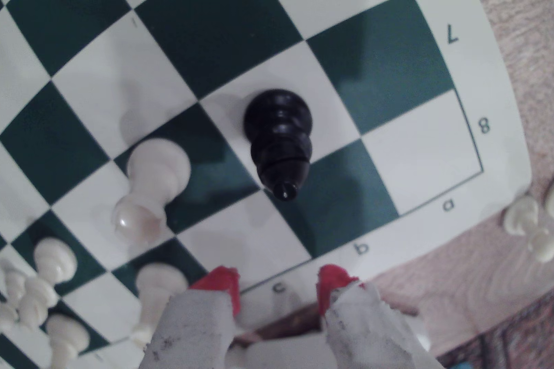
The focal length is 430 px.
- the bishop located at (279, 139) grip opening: 17 mm.
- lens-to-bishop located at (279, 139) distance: 108 mm.
